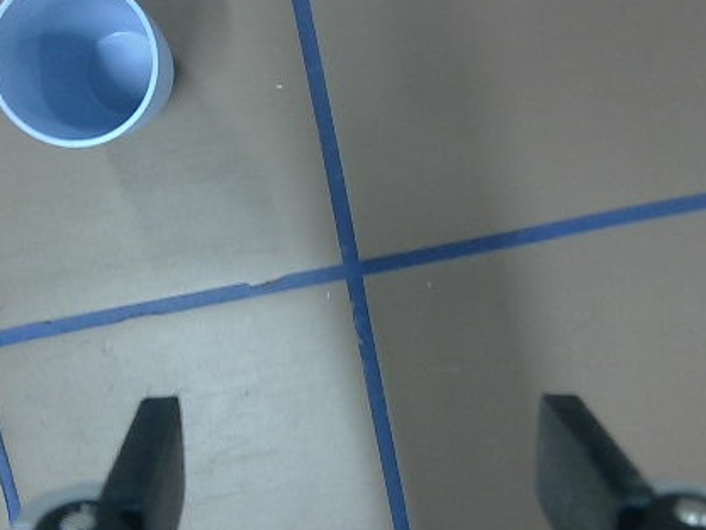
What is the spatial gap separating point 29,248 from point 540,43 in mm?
320

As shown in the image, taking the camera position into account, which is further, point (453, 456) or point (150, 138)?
point (453, 456)

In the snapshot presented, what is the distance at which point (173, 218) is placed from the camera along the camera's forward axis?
18.21 inches

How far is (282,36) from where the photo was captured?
1.458 ft

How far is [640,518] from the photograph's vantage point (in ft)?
0.37

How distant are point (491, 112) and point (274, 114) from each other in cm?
12.5

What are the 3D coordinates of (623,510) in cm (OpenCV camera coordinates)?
(3.7, 3.4, 11.4)

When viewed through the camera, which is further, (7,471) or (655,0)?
(7,471)

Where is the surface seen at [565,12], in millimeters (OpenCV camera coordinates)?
(119, -142, 449)

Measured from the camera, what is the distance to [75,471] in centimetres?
49.1

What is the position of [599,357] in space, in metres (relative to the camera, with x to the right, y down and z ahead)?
(0.148, 0.056, 0.491)

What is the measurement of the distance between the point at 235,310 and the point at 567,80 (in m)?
0.23

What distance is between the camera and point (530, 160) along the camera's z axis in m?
0.47

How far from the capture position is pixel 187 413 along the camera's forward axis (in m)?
0.49

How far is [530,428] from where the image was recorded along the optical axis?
19.62 inches

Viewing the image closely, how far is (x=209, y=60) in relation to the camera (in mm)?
446

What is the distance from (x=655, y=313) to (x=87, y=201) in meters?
0.34

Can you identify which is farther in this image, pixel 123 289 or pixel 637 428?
pixel 637 428

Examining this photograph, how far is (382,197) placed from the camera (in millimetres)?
466

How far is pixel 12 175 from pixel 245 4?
0.554 ft

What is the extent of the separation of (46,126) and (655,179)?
338 mm
